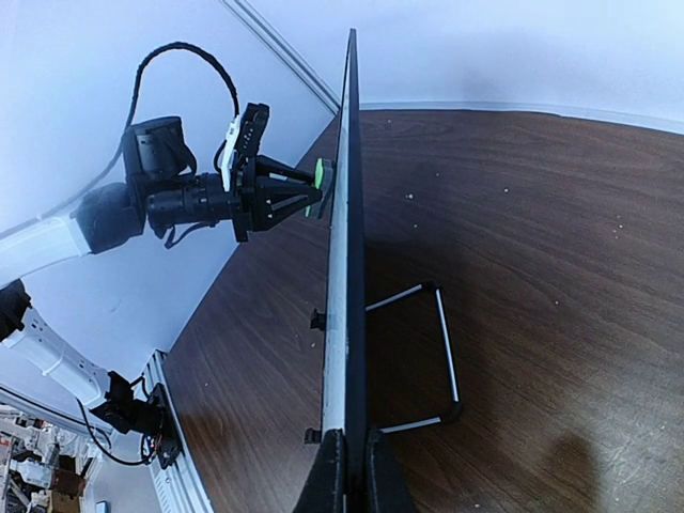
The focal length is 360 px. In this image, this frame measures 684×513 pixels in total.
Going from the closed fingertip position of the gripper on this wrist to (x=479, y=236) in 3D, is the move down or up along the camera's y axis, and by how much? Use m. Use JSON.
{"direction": "up", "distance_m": 0.074}

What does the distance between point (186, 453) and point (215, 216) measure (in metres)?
0.409

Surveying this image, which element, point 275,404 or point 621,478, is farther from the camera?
point 275,404

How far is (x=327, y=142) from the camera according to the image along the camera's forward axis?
29.35 inches

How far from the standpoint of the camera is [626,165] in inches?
11.65

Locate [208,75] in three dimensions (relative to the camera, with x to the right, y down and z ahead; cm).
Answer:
(-28.8, -37.3, 65.4)

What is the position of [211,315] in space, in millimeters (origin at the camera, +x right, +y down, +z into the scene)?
(-267, 120, 671)

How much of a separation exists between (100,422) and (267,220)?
71.3cm

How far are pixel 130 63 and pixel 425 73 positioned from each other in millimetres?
557

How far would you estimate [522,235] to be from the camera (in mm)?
347

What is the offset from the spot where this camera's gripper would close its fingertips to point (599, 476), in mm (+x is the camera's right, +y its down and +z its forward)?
(188, 113, 99)

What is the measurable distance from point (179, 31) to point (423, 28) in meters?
0.492

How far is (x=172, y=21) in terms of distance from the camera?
570 mm

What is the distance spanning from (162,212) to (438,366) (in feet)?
1.101

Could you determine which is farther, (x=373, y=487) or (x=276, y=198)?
(x=276, y=198)

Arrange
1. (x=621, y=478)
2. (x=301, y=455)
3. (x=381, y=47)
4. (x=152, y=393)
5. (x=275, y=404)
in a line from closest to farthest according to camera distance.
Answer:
(x=621, y=478)
(x=301, y=455)
(x=275, y=404)
(x=381, y=47)
(x=152, y=393)

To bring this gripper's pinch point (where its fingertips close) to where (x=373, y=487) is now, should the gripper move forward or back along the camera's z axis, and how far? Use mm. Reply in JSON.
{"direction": "back", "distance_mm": 28}

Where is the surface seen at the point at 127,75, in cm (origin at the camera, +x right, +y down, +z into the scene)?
(-42.9, -35.0, 55.7)

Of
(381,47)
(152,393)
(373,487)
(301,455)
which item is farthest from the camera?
(152,393)

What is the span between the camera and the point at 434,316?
14.44 inches

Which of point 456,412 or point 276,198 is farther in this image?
point 276,198

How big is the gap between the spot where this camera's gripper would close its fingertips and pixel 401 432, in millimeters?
261

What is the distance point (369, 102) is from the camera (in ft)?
2.377

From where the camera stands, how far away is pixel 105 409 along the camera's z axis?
0.471 m

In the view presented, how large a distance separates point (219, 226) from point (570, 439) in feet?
2.422

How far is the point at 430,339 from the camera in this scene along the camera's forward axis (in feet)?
1.171

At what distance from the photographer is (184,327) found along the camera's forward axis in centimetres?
77.6
